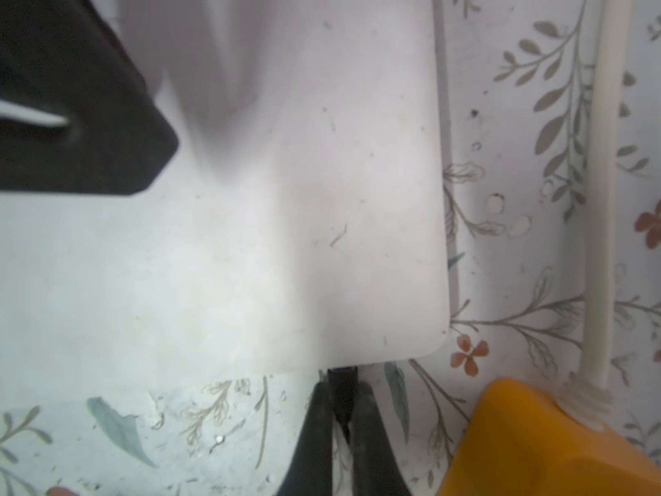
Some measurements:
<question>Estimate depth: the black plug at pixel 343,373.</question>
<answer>0.10m</answer>
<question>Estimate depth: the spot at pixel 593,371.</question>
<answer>0.09m</answer>
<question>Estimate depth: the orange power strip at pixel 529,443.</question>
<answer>0.08m</answer>
